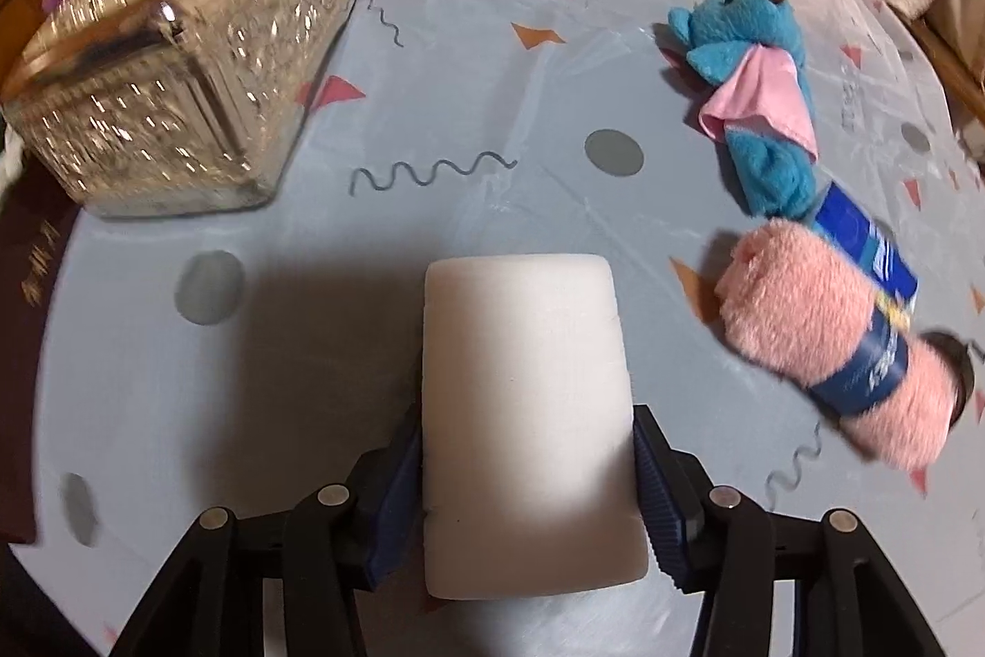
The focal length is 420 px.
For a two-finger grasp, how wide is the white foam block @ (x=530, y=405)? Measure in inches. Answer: 2.0 inches
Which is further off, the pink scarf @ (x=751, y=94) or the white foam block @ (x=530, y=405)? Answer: The pink scarf
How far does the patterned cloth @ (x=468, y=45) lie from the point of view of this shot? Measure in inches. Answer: 7.4 inches
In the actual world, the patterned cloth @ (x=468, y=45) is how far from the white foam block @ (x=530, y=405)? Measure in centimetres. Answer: 18.0 centimetres
